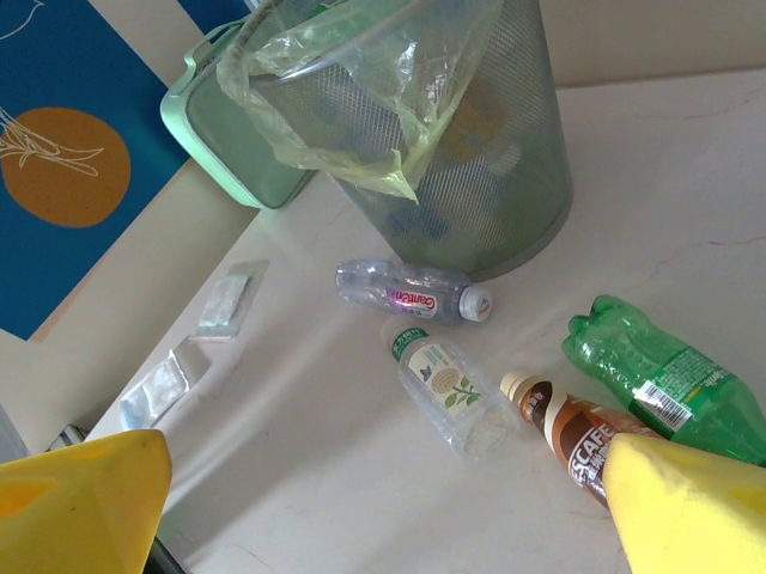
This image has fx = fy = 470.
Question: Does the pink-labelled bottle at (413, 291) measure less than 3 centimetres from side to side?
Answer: no

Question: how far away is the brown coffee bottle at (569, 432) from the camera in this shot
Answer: 31.7 centimetres

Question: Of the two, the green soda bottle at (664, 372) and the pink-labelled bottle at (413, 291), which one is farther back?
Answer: the pink-labelled bottle

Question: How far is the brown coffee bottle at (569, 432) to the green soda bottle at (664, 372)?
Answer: 7.2 centimetres

